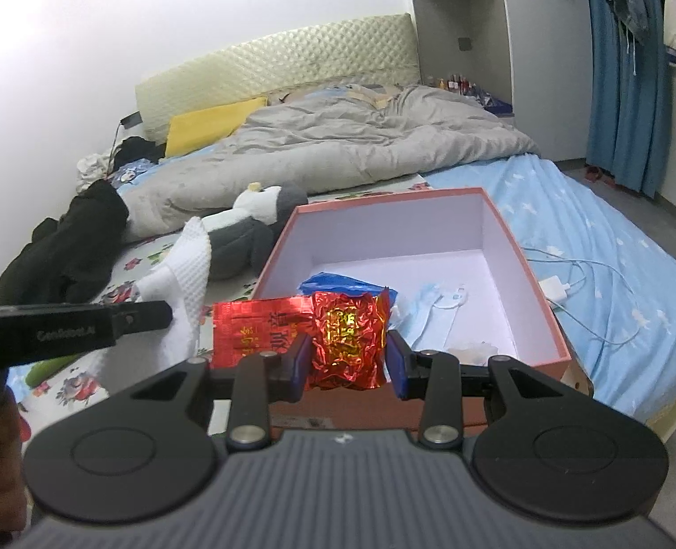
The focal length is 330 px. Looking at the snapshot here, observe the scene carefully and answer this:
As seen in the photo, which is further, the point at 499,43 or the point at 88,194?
the point at 499,43

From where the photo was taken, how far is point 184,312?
0.206 m

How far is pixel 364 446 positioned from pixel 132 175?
197.3 centimetres

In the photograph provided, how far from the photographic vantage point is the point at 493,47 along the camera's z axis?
1.455 meters

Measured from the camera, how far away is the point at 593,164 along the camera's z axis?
1.741m

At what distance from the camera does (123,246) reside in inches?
33.42

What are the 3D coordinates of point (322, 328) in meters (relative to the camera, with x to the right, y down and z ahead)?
(-0.007, 0.024, 0.147)

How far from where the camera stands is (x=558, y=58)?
1333mm

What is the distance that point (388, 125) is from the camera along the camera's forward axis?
3.205 ft

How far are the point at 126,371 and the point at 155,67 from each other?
227.6 cm

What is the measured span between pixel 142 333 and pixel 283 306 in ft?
0.354

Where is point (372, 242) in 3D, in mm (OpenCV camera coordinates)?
(57, -54, 555)

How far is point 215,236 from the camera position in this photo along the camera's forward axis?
1.756ft

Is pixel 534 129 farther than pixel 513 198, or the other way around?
pixel 534 129

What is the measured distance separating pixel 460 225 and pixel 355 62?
5.528 feet

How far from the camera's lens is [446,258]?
0.534 metres

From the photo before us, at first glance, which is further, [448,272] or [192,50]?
[192,50]
